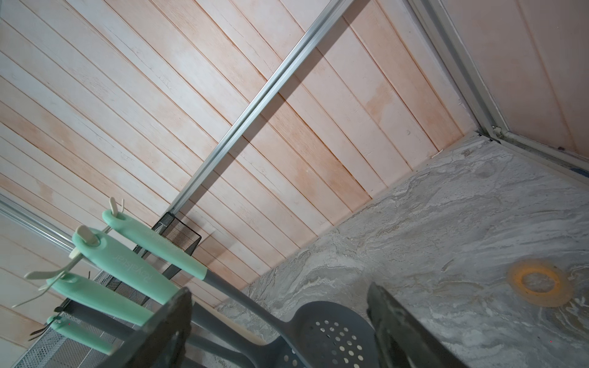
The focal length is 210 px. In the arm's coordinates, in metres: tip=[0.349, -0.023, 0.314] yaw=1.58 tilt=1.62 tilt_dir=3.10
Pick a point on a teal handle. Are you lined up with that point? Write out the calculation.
Teal handle: at (127, 226)
Going straight down, the gripper lands: below the picture
Error right in the picture ≈ -0.116 m
Error up in the picture ≈ 0.089 m
Picture right, in the arm's axes = (cos(yaw), sin(yaw)) = (cos(1.58), sin(1.58)) = (-0.009, 1.000)
Picture up, in the arm's axes = (-sin(yaw), cos(yaw)) = (-1.000, -0.009)
Move = error right × picture right + error up × picture up = -0.116 × (-0.009, 1.000) + 0.089 × (-1.000, -0.009) = (-0.088, -0.117) m
New position = tip + move = (0.349, -0.023) + (-0.088, -0.117) = (0.261, -0.140) m
Distance to move = √((-0.088)² + (-0.117)²) = 0.146 m
Lined up (within 0.02 m)? 0.146 ≥ 0.02, so no
